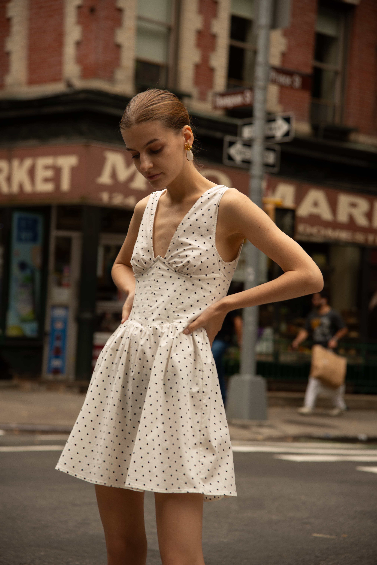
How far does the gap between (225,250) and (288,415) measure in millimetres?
10115

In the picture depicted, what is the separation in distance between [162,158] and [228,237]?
37 cm

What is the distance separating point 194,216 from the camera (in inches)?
107

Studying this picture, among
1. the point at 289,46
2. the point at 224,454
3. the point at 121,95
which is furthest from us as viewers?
the point at 289,46

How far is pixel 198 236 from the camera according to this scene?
2707 millimetres

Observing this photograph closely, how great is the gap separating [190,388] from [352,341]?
14227 millimetres

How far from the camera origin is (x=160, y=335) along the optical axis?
264 cm

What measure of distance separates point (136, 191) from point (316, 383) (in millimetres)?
4346

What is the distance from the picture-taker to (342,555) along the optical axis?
15.1ft

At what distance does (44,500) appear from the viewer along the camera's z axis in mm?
5656

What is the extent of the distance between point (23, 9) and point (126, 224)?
416cm

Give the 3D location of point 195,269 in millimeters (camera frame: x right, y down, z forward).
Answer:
(25, -43, 2674)

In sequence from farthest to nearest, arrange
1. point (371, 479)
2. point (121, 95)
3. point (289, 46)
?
point (289, 46) > point (121, 95) > point (371, 479)

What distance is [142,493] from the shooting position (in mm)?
2740

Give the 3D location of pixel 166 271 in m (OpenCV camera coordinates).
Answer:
(-0.07, -0.04, 2.72)

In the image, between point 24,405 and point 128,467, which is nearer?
point 128,467

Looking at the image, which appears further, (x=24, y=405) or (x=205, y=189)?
(x=24, y=405)

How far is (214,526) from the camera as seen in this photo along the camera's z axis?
5230 millimetres

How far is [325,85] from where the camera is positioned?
1642cm

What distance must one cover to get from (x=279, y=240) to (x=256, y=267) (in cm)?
834

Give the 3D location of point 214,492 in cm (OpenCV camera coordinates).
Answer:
(8, 67, 251)

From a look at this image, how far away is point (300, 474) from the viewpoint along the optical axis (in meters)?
7.27

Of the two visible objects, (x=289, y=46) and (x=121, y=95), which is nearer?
(x=121, y=95)
